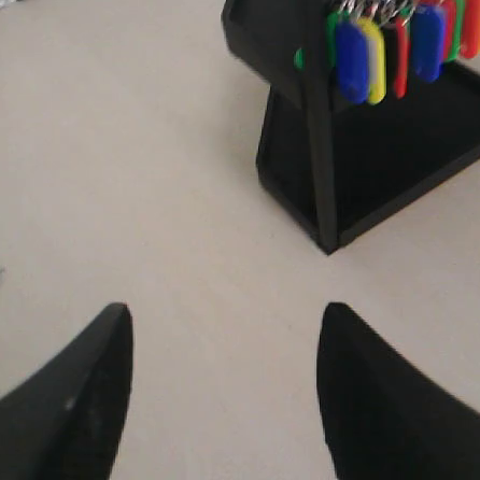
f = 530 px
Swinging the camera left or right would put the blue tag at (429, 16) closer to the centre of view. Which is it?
right
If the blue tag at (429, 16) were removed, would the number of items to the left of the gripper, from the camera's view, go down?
no
